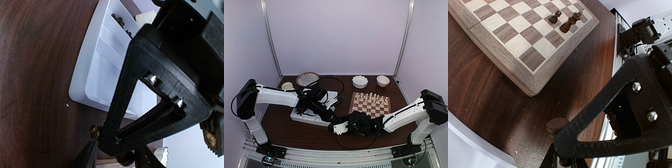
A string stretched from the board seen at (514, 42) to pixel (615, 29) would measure 404 millimetres.
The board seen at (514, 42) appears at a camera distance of 154 millimetres.
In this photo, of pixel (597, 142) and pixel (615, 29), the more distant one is pixel (615, 29).
